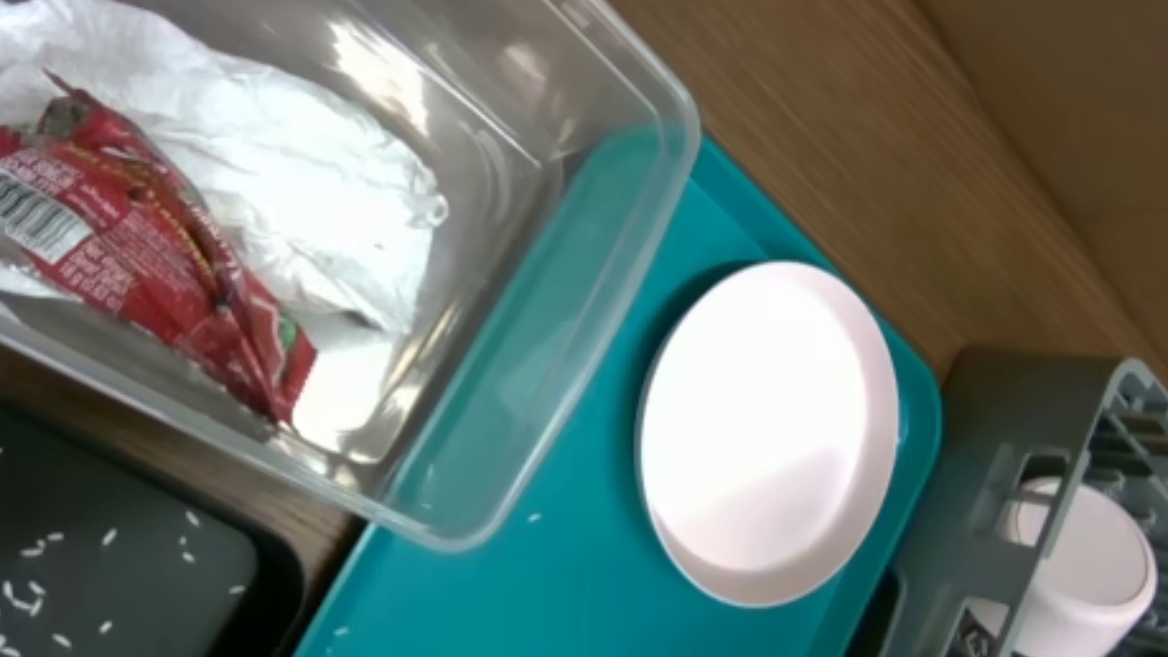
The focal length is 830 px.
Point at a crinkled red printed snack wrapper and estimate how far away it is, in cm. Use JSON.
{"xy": [59, 194], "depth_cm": 24.0}
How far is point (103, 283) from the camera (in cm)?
26.0
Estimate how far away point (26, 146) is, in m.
0.232
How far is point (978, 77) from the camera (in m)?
0.525
